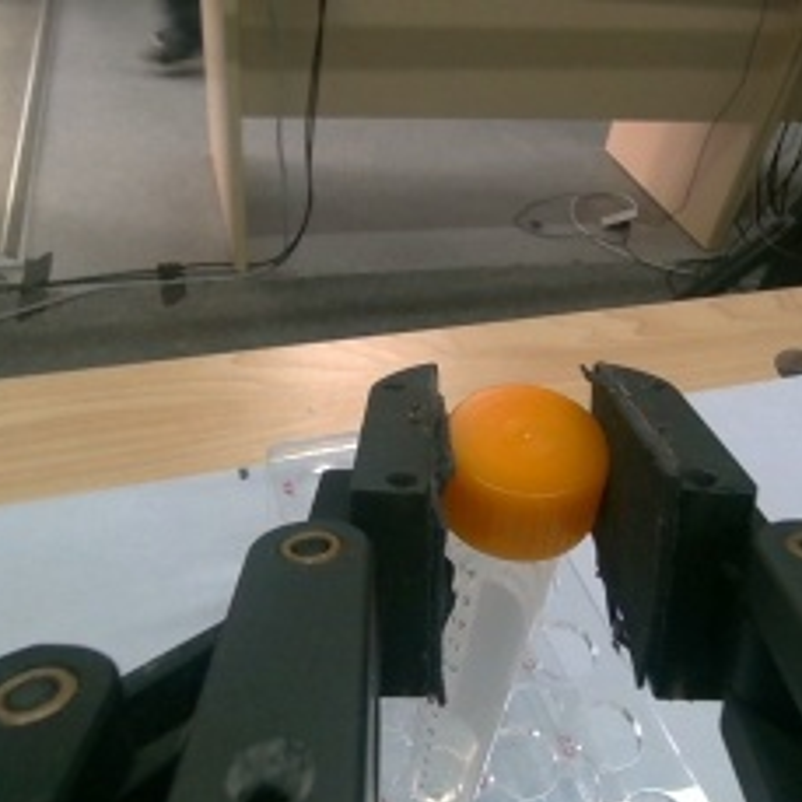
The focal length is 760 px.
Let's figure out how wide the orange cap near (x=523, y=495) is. Maybe 1.9 centimeters.
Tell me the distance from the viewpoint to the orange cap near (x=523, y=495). 9.3 centimeters.
